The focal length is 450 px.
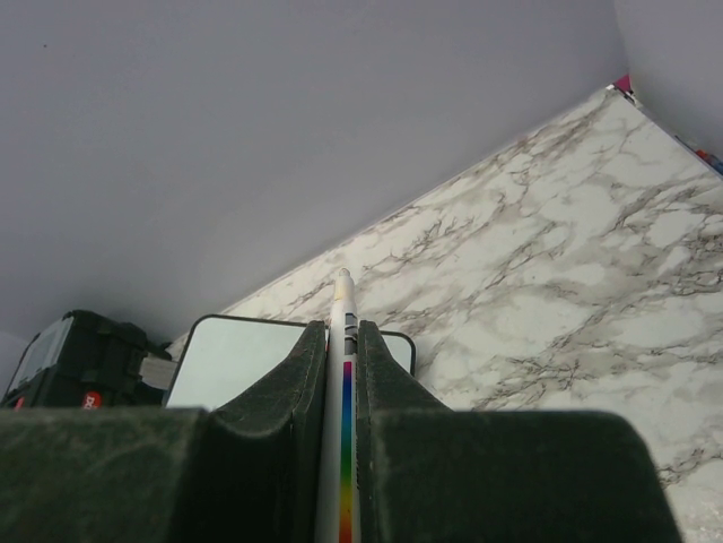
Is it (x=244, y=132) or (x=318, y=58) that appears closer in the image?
(x=318, y=58)

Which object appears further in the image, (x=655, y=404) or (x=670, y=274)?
(x=670, y=274)

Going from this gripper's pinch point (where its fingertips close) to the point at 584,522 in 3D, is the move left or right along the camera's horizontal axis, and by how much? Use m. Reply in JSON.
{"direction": "right", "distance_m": 0.021}

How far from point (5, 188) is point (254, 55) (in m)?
0.43

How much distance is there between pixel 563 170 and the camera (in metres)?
0.63

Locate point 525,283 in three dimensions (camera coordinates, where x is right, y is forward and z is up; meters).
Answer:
(0.204, 0.561, -0.012)

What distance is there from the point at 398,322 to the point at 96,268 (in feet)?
1.83

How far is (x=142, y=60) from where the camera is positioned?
0.56 m

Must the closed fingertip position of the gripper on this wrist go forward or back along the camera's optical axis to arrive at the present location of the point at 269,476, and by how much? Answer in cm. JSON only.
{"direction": "back", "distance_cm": 9.2}

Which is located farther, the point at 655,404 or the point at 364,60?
the point at 364,60

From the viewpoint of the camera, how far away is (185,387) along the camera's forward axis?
0.55m

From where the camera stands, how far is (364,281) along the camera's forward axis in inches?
28.80

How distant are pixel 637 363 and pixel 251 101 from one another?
22.56 inches

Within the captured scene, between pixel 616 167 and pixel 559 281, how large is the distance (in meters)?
0.18

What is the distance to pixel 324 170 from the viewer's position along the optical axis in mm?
715

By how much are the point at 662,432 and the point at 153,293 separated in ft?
2.72

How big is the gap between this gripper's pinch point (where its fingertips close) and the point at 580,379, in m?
0.40

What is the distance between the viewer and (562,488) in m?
0.03

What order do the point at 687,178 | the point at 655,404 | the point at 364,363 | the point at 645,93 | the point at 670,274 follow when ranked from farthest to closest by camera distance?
the point at 645,93 > the point at 687,178 > the point at 670,274 > the point at 655,404 > the point at 364,363

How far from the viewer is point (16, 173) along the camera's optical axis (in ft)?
2.10

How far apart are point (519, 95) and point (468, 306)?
336 millimetres

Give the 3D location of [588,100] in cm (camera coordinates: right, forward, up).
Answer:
(34.4, 67.6, 26.7)

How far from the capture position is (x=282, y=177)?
0.71 metres

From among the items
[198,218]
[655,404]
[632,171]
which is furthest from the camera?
[198,218]

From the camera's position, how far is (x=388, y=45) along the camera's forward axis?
59.0cm

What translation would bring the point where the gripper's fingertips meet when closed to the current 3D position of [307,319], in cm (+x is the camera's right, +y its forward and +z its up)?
(-9.0, 60.7, -5.8)

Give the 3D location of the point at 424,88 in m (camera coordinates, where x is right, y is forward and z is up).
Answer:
(0.086, 0.641, 0.268)
